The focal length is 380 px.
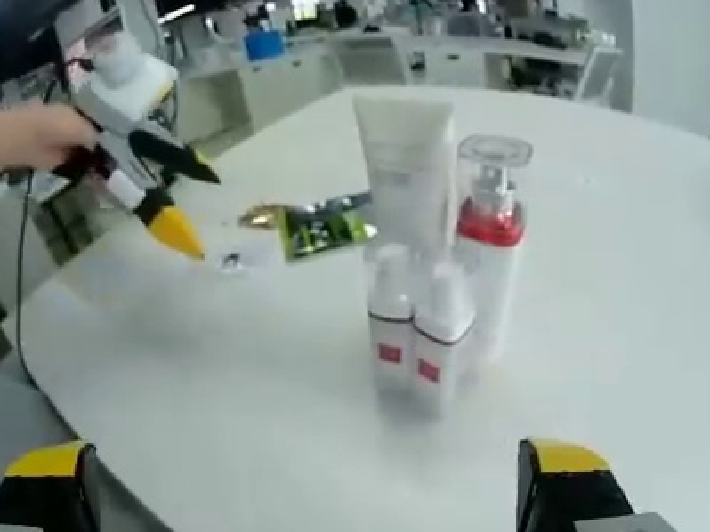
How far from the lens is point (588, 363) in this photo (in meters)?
0.254

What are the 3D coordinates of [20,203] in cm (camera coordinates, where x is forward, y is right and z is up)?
(123.1, -154.2, 32.0)

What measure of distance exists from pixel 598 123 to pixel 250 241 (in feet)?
2.706

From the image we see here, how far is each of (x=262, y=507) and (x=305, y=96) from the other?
8.994 feet

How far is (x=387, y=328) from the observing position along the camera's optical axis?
215 millimetres

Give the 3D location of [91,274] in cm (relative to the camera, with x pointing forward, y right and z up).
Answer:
(45.0, -37.8, -1.0)

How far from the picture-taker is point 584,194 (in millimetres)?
460

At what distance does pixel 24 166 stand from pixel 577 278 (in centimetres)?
54.5

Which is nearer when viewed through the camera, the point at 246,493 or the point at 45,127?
the point at 246,493

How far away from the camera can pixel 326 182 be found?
56.4 centimetres

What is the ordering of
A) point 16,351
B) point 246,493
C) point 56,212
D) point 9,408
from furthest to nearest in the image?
1. point 56,212
2. point 16,351
3. point 9,408
4. point 246,493

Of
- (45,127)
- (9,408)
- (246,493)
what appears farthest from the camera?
(9,408)

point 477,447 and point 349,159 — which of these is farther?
point 349,159

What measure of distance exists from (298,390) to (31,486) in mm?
226

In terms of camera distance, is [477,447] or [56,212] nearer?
[477,447]

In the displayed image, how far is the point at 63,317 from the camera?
0.378 meters

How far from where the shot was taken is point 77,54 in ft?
1.834

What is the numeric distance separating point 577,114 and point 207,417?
98.5cm

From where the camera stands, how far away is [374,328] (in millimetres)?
221

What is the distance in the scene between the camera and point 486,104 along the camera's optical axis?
85.1 cm

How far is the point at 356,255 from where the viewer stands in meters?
0.404

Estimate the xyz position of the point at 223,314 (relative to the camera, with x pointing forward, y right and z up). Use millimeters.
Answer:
(352, -129, -47)

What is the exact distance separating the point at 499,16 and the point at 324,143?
416.8 centimetres
